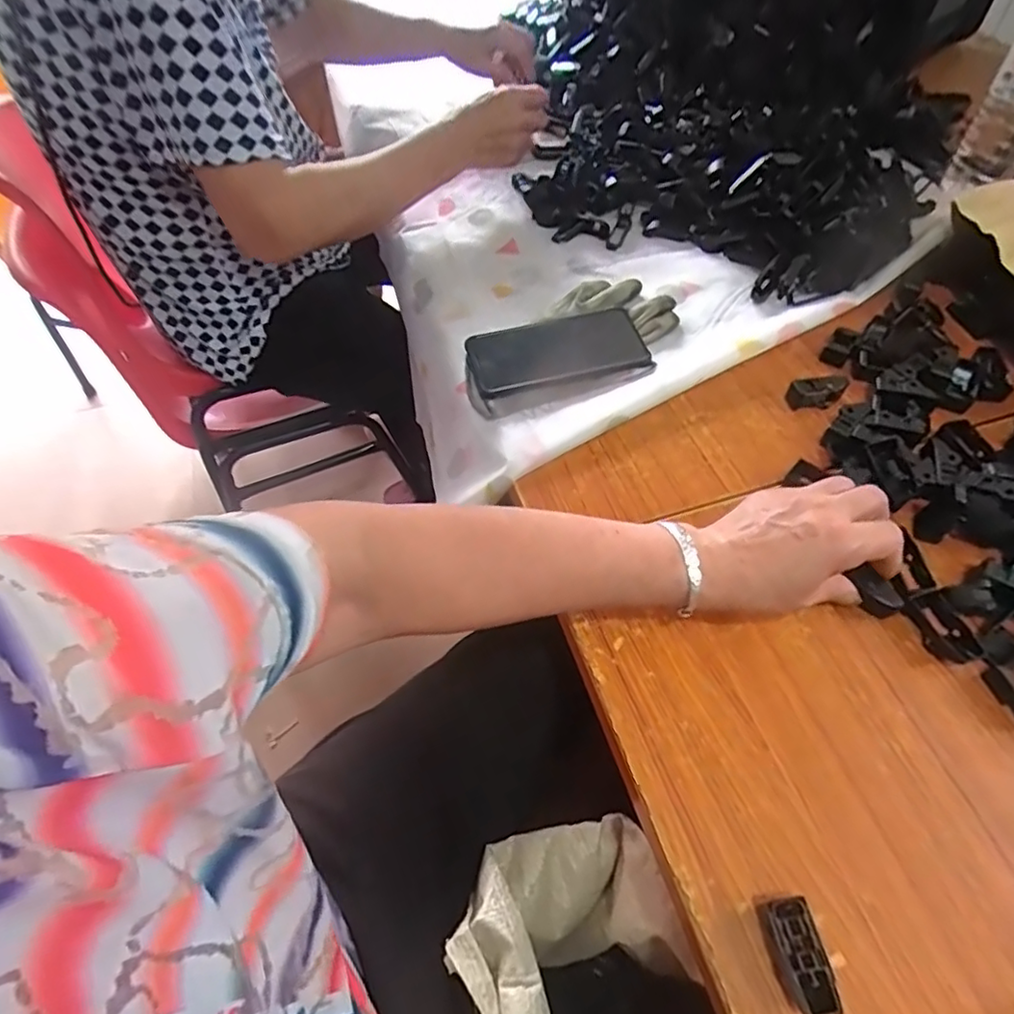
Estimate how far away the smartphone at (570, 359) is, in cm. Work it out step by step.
Edges: (466, 369), (639, 334)
Real size across the view ~ 16.6 cm
Size in pixels = sqrt((639 - 466)**2 + (369 - 334)**2) = 177 px
Focal length ~ 610 px
Distance = focal length * real size / size in pixels = 610 * 16.6 / 177 = 57.2 cm
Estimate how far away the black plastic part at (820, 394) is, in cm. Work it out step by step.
Edges: (785, 394), (847, 387)
Real size across the view ~ 5.5 cm
Size in pixels = sqrt((847 - 785)**2 + (394 - 387)**2) = 62 px
Distance = focal length * real size / size in pixels = 610 * 5.5 / 62 = 54.1 cm
